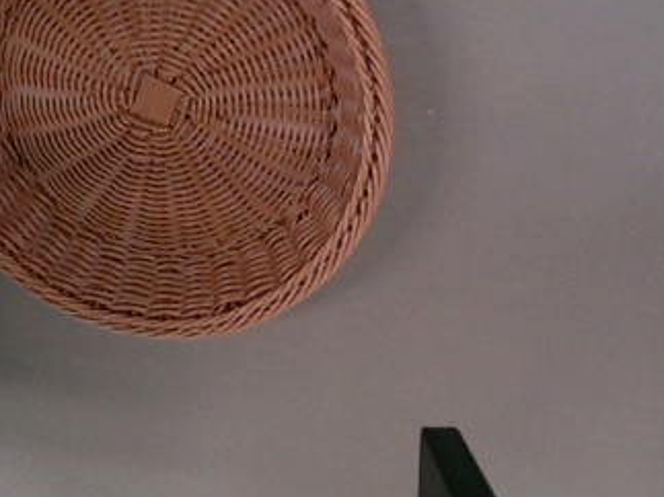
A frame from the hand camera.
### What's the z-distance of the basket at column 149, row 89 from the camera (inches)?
Close to 19.2 inches.

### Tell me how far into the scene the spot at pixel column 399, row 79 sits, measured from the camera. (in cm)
Maybe 48.4 centimeters.

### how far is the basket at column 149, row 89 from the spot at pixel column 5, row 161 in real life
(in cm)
That's roughly 11.4 centimeters.

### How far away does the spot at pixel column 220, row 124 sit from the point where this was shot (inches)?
Somewhere near 19.4 inches.

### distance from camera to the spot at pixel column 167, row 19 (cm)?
Somewhere near 46.7 centimeters.

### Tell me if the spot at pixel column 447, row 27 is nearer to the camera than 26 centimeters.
No

